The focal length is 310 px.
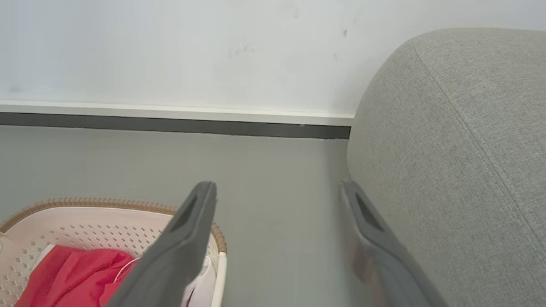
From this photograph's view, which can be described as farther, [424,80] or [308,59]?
[308,59]

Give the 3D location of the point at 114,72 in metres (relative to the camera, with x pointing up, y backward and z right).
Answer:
(0.158, -0.621, -0.308)

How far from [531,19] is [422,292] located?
26.93 inches

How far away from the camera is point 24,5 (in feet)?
1.770

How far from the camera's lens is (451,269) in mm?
232

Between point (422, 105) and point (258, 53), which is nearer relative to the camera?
point (422, 105)

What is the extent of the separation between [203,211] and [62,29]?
2.086 ft

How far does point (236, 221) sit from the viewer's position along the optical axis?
556 mm

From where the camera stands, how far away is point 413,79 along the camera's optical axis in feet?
1.163

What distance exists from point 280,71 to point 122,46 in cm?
29.4

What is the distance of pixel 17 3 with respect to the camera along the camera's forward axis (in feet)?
1.764

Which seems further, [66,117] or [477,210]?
[66,117]

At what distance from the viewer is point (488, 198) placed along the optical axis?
8.74 inches

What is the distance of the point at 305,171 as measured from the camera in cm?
64.6

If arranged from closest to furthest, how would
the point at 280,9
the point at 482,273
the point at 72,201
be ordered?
the point at 482,273 → the point at 72,201 → the point at 280,9

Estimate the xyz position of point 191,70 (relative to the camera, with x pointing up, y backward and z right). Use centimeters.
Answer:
(15.9, -61.6, -15.6)

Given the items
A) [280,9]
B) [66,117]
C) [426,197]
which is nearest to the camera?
[426,197]

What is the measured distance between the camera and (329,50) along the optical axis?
58.0cm

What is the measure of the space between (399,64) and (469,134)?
165mm

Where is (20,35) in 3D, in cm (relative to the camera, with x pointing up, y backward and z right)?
(21.4, -57.5, -45.7)

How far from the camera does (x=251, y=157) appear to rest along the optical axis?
675 mm

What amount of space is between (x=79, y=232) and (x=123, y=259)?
2.85 inches

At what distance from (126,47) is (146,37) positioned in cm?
4.6
